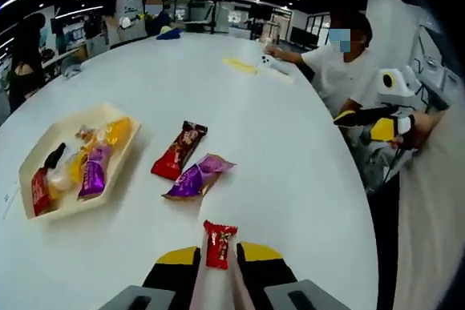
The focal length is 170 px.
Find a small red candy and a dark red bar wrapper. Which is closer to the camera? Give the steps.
Small red candy: pixel (219, 243), depth ≈ 14.4 cm
Dark red bar wrapper: pixel (179, 150), depth ≈ 20.4 cm
Compare the depths: 14.4 < 20.4
Answer: small red candy
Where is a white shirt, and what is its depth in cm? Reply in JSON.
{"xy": [341, 66], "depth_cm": 51.5}
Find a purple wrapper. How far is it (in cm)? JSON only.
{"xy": [196, 176], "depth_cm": 17.3}
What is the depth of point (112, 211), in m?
0.154
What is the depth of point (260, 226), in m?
0.164
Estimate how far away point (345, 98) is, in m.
0.569
